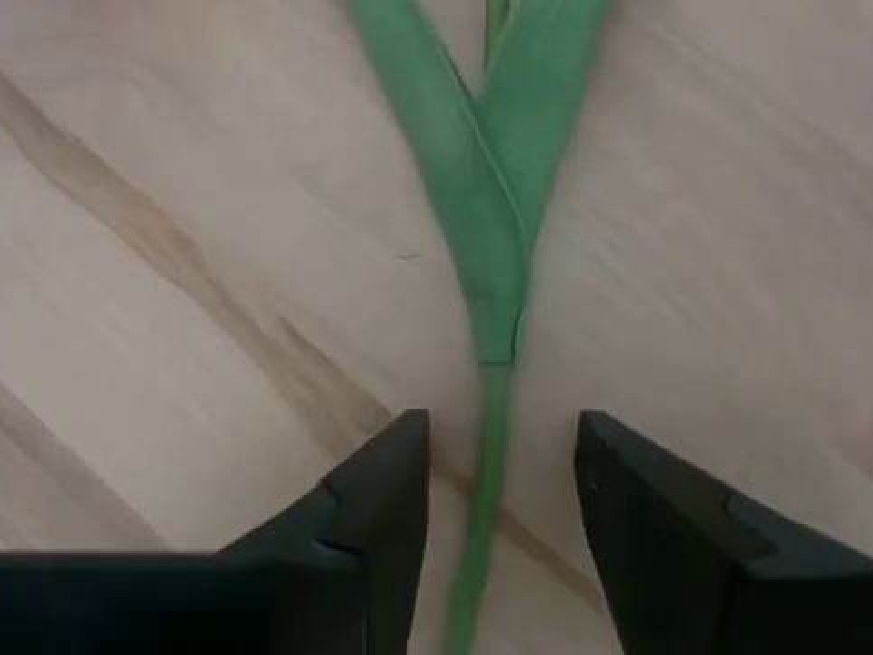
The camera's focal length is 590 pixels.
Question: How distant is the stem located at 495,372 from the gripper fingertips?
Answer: About 12 mm.

